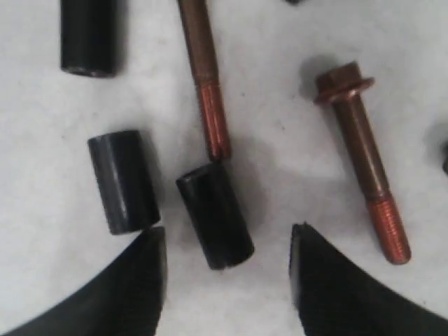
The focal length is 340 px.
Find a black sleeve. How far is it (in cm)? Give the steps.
Position in the image: (215, 215)
Opposite edges: (197, 168), (235, 265)
Apparent span = √((235 - 197)² + (265 - 168)²) = 104 px
Physical span ≈ 3.7 cm
Distance from the camera = focal length · physical span / apparent span = 340 · 3.7 / 104 = 12.1 cm
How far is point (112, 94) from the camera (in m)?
0.13
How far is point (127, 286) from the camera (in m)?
0.08
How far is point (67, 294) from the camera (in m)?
0.14
